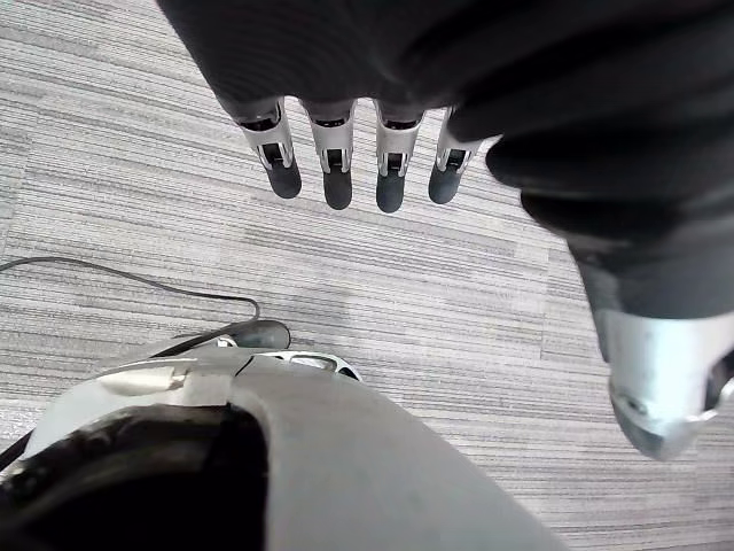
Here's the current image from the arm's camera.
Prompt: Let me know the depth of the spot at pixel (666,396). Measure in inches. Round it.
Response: ~3 inches

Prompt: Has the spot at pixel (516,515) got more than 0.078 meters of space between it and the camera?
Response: yes

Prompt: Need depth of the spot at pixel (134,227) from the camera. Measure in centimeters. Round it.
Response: ~55 centimeters

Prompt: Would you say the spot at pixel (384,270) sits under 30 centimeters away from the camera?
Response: no

